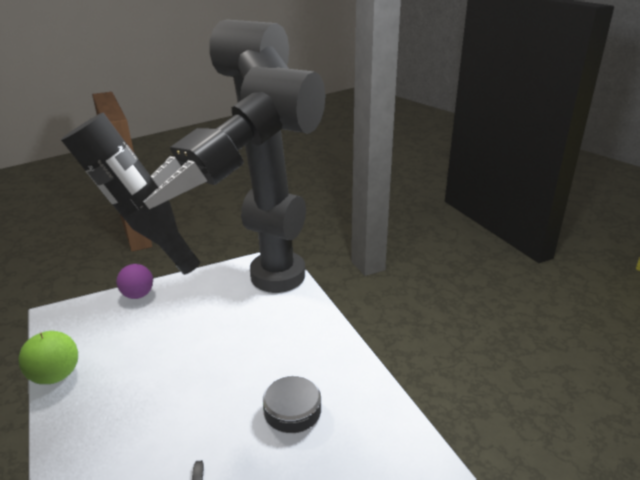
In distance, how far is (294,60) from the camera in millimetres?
4517

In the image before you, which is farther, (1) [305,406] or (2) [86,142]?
(1) [305,406]

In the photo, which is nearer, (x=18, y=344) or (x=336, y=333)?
(x=336, y=333)

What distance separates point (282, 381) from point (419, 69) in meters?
4.10

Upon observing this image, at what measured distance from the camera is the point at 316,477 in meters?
0.70

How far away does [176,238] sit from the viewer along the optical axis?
72.6 centimetres

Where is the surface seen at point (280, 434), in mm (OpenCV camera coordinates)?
(-56, 274, 763)

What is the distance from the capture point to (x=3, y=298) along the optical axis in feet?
7.35

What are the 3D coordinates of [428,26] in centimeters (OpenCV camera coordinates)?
(85.2, -167.7, 425.8)

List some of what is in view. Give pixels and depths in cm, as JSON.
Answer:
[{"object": "bottle", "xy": [128, 187], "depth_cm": 66.9}, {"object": "ball", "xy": [134, 281], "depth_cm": 100.5}]

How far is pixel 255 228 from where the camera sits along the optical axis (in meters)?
1.01

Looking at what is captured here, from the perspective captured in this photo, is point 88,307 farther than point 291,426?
Yes

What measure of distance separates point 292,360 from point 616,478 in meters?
1.14

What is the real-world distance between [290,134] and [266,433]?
10.970 feet

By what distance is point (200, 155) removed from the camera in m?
0.67

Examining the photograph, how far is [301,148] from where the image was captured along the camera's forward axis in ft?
12.11

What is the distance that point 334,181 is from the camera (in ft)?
10.54

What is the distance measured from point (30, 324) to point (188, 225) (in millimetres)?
1804
